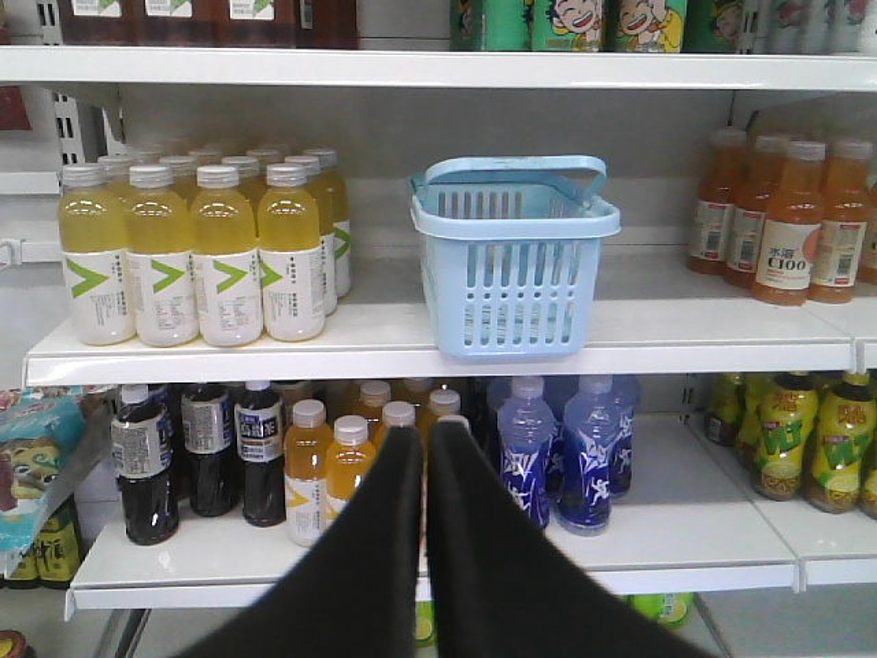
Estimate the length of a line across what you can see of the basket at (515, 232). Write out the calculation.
Actual size ≈ 19.8 cm
Endpoints: (514, 158), (518, 358)
Size in the image = √((518 − 514)² + (358 − 158)²) = 200 px
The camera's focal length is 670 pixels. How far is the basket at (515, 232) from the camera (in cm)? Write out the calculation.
Distance from the camera = focal length × actual size / size in the image = 670 × 19.8 / 200 = 66.3 cm
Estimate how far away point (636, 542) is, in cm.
88.0
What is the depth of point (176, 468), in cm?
89.4
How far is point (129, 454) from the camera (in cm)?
81.6
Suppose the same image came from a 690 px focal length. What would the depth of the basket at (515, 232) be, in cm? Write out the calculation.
Distance from the camera = focal length × actual size / size in the image = 690 × 19.8 / 200 = 68.3 cm
